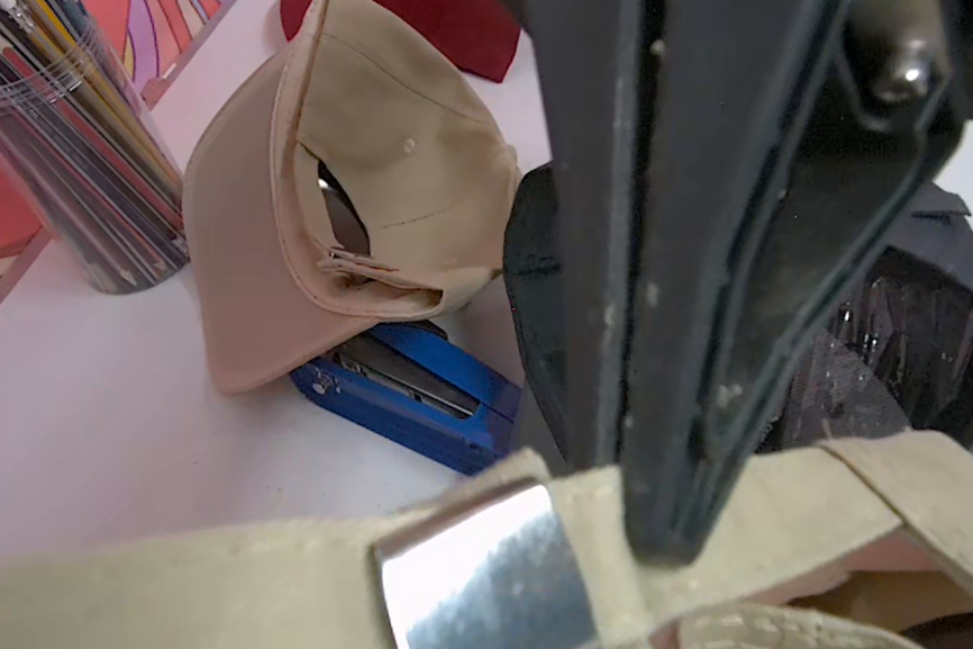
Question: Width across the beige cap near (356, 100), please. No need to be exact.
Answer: Around 23 centimetres.

